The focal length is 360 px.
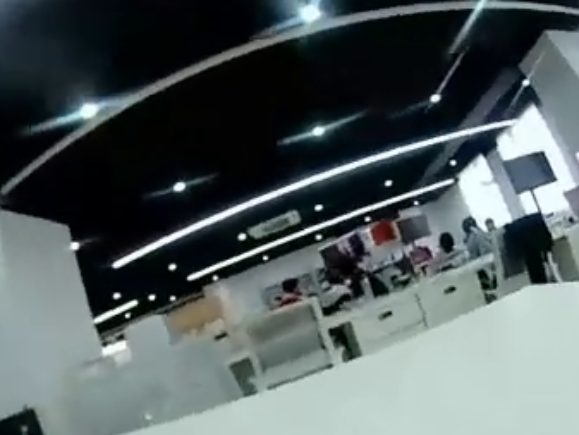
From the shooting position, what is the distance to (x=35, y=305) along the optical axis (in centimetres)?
231.5

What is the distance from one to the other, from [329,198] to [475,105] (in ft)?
8.767

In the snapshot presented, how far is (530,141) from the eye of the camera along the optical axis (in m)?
4.717

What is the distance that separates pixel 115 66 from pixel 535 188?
149.42 inches

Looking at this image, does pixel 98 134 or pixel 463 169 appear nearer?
pixel 98 134

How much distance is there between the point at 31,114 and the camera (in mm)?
2251

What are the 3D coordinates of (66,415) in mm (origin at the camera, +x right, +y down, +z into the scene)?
(-1693, 1365, 2044)

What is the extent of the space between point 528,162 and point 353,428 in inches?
147.45

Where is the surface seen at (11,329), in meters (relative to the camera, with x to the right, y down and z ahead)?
(-2.045, 0.673, 2.007)

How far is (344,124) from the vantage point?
4.493m

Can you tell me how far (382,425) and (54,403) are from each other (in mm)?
2735

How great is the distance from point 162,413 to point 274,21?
2.699 meters

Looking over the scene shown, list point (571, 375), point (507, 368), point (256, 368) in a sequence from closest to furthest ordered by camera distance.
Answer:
point (571, 375), point (507, 368), point (256, 368)

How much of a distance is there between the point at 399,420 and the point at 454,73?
180.59 inches

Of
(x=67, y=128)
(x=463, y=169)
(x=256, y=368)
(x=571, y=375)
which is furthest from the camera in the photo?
(x=463, y=169)

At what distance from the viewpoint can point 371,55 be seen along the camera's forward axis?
3390 millimetres

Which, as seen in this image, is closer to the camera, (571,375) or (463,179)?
(571,375)

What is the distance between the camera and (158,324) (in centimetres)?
205.0

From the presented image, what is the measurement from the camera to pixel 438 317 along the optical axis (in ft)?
6.239

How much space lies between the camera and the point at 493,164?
5002 mm

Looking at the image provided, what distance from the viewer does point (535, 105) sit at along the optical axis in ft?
13.990

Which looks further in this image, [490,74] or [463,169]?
[463,169]

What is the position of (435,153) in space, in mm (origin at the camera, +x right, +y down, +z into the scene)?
(2098, -1017, 5008)
